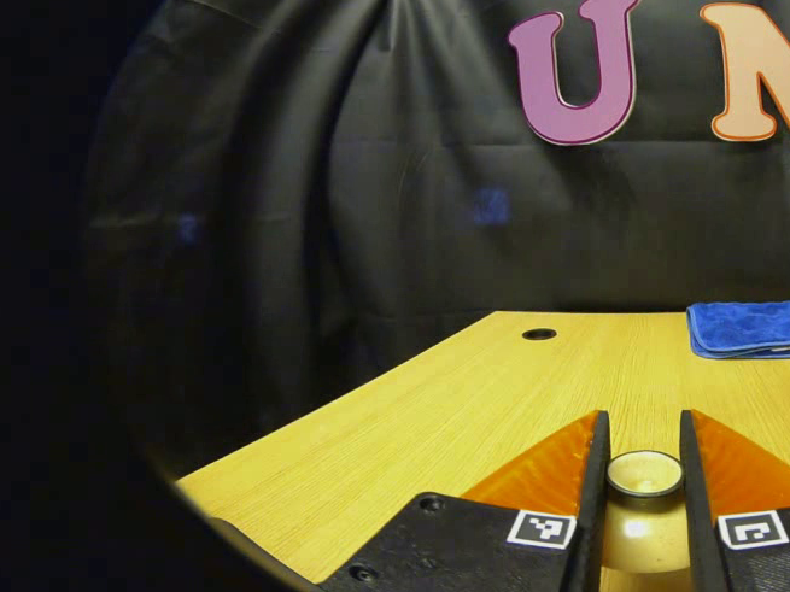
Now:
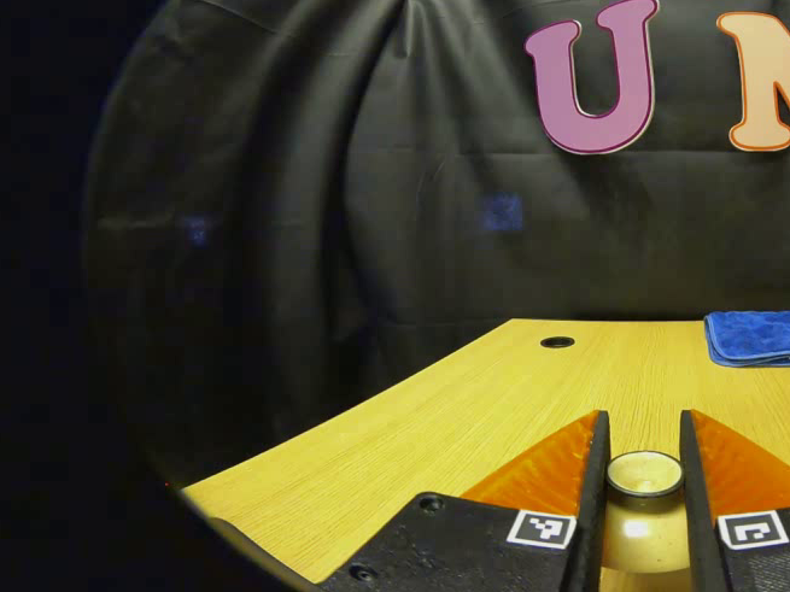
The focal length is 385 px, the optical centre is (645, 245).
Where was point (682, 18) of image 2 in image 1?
[664, 9]
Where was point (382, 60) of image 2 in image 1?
[366, 54]
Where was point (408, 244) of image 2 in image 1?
[391, 237]
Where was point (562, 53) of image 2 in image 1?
[545, 45]
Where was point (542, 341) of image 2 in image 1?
[523, 333]
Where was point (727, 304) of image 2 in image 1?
[710, 295]
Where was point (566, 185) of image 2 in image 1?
[548, 176]
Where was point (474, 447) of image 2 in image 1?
[451, 439]
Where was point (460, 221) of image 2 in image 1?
[442, 213]
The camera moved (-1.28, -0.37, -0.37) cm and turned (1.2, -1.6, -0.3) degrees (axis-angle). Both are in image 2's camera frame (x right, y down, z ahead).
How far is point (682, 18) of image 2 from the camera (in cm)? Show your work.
In image 1: (664, 9)
Lens distortion: too large to triangulate
Depth ≈ 63.2 cm
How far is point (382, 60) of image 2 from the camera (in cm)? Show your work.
In image 1: (366, 54)
Lens distortion: too large to triangulate
Depth ≈ 53.3 cm
